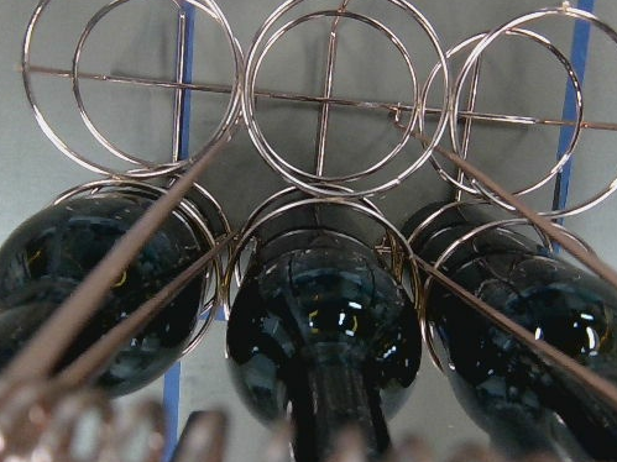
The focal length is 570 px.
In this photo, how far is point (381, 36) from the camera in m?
0.33

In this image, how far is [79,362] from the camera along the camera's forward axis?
0.442 ft

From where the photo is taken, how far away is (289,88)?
33.6 cm

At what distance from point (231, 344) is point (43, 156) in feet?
0.69

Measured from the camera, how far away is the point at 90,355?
0.14 meters

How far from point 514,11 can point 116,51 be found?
23.4 centimetres

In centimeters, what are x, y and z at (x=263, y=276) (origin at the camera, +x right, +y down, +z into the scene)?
(-1.6, 1.6, 20.6)

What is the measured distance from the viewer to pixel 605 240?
0.36m

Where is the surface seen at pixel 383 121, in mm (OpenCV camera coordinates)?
(45, -66, 341)

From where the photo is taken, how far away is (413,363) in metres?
0.19

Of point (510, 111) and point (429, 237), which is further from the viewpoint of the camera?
point (510, 111)

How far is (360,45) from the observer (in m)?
0.33

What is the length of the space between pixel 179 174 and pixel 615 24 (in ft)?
0.90

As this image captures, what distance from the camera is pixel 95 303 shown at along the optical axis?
0.15 m

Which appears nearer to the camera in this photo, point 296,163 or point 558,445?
point 558,445

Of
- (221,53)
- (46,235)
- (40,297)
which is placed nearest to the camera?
(40,297)

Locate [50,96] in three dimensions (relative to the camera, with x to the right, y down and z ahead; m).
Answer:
(-0.151, -0.079, 0.334)

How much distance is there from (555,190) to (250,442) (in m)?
0.26

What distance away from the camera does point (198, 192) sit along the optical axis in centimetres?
34.4

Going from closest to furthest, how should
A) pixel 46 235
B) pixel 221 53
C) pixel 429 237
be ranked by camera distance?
pixel 46 235 < pixel 429 237 < pixel 221 53

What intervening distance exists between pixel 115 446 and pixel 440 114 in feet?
0.91

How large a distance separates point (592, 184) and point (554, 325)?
8.14 inches

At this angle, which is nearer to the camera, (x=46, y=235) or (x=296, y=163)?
(x=46, y=235)
